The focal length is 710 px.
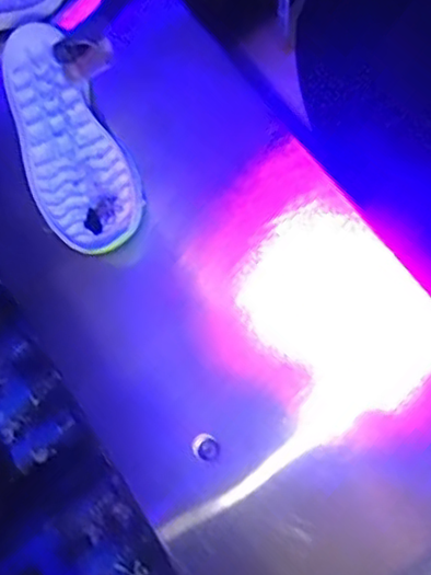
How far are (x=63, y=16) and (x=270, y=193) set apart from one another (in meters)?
0.238

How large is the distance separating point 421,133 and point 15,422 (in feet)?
1.575

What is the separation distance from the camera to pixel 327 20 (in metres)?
0.704

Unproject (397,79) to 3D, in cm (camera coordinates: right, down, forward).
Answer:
(18.3, -21.0, 71.8)

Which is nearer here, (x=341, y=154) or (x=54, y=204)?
(x=54, y=204)

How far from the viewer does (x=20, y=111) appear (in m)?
0.560

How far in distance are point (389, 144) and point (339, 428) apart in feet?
1.438

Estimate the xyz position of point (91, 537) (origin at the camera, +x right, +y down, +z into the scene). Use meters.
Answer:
(-0.094, 0.188, 0.540)

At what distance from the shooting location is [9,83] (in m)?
0.571

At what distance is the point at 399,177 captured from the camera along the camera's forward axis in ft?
2.391

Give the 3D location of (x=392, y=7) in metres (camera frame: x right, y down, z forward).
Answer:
(0.175, -0.277, 0.700)

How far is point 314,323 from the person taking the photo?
801mm

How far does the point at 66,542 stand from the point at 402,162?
1.570 feet

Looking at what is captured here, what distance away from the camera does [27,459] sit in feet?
1.847

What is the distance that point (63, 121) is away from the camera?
21.62 inches

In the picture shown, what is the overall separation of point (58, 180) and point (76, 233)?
0.051 metres

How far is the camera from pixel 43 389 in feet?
1.842

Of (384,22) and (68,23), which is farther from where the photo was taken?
(384,22)

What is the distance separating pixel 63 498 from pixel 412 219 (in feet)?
1.400

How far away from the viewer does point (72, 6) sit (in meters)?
0.579

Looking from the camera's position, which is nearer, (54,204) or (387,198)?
(54,204)
